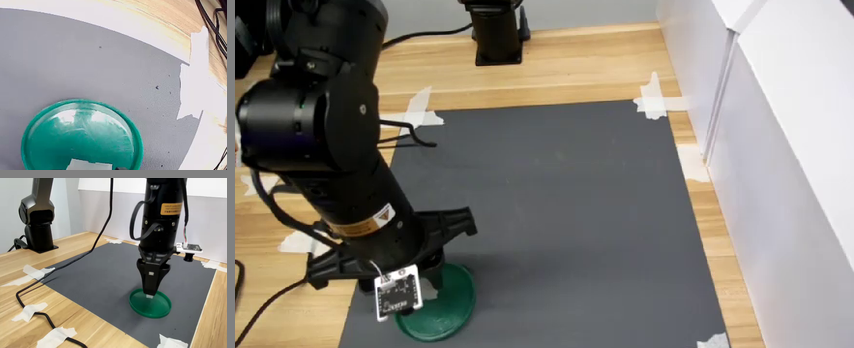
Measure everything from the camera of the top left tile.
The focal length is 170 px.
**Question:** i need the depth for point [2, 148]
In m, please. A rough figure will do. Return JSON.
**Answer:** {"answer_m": 0.10}

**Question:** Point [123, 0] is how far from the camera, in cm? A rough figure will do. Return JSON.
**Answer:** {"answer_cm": 11}

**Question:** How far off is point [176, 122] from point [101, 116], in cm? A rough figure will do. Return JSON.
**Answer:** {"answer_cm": 6}

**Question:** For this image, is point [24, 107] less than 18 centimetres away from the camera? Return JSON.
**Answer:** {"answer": true}

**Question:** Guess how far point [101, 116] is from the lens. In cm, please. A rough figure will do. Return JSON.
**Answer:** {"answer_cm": 10}

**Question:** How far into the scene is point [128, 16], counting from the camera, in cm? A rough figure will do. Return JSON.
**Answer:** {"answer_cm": 11}

